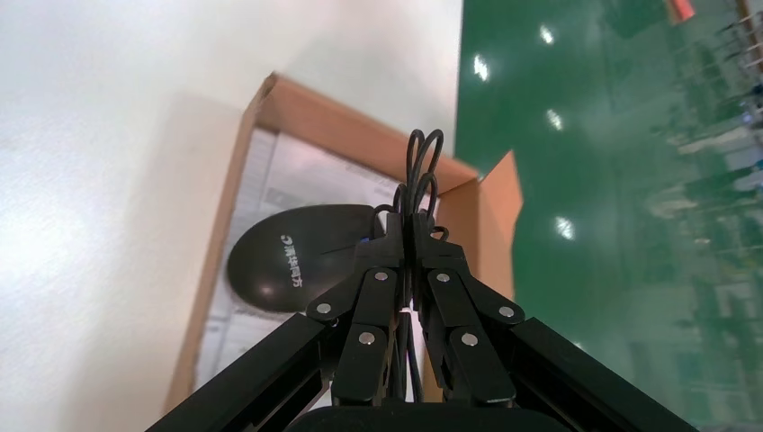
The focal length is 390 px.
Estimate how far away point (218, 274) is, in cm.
20.9
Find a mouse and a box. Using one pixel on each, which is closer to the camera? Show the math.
Mouse: pixel (292, 256), depth ≈ 22.2 cm
Box: pixel (480, 202), depth ≈ 28.2 cm
Depths: 22.2 < 28.2
Answer: mouse
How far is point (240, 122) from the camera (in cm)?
24.4
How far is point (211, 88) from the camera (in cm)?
24.0
